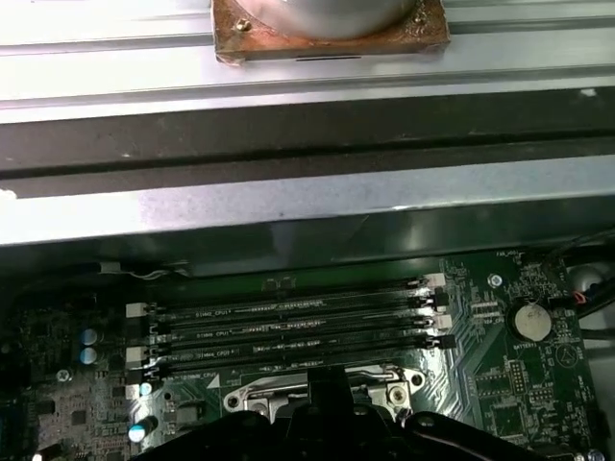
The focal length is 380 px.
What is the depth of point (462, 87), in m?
0.259
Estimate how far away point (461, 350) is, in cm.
20.1
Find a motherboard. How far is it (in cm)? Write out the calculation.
Location: (468, 338)
Endpoints: (27, 360), (584, 351)
Size in the image = √((584 - 27)² + (360 - 351)²) = 557 px
Actual size ≈ 29.1 cm
Distance = focal length × actual size / size in the image = 380 × 29.1 / 557 = 19.9 cm
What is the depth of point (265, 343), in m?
0.195
